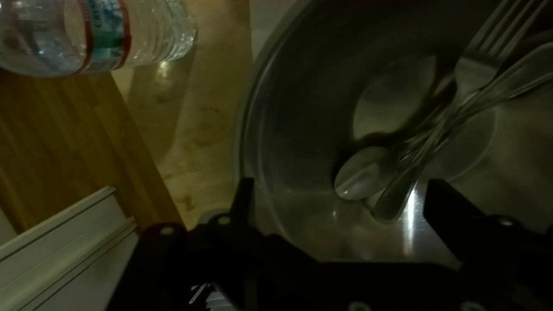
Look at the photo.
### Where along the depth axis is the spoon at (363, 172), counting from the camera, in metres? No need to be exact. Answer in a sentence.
Along the camera's viewing axis, the spoon at (363, 172) is 0.28 m out.

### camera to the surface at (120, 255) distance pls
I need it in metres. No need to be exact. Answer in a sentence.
The depth at the surface at (120, 255) is 1.57 m.

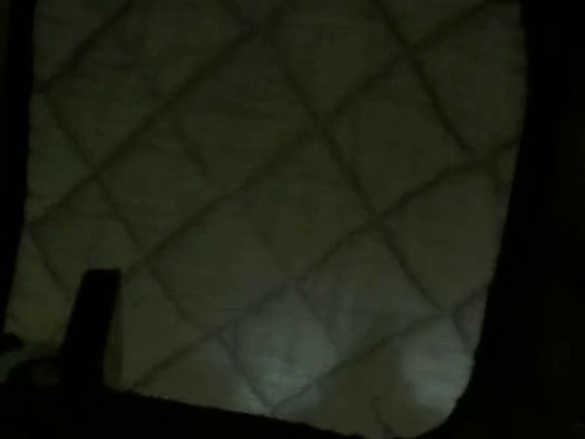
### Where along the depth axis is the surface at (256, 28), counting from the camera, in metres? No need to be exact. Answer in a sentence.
Along the camera's viewing axis, the surface at (256, 28) is 0.21 m out.

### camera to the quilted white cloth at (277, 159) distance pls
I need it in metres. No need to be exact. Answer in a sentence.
The depth at the quilted white cloth at (277, 159) is 0.22 m.

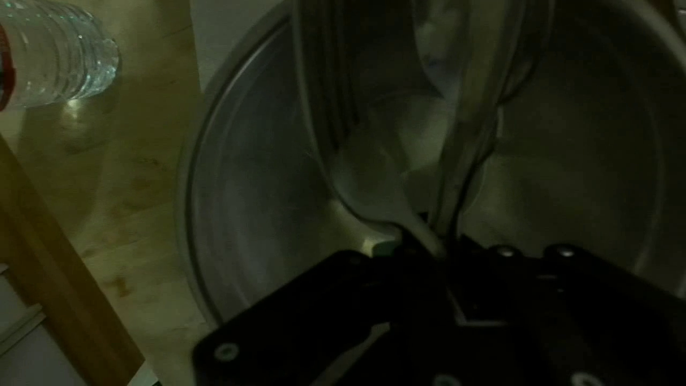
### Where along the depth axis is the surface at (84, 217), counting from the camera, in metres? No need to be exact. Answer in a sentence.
Along the camera's viewing axis, the surface at (84, 217) is 0.34 m out.

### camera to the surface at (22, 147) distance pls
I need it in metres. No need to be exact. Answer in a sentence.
The depth at the surface at (22, 147) is 0.32 m.

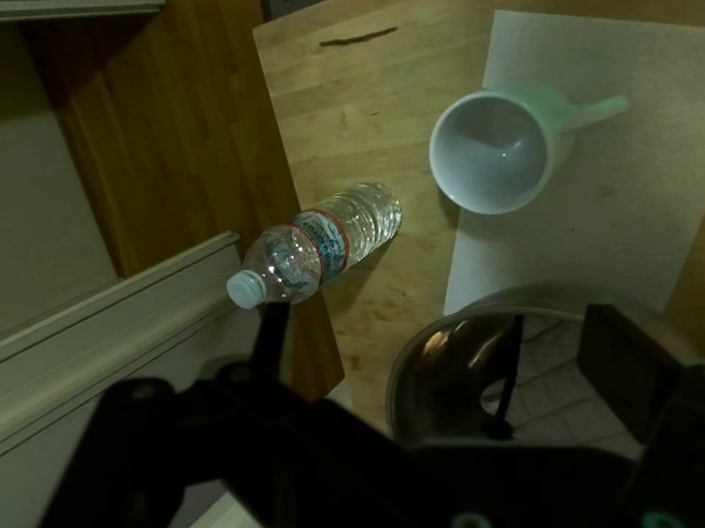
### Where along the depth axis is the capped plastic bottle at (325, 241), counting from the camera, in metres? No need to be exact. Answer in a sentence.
Along the camera's viewing axis, the capped plastic bottle at (325, 241) is 0.43 m out.

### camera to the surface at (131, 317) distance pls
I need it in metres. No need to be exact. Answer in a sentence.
The depth at the surface at (131, 317) is 1.68 m.

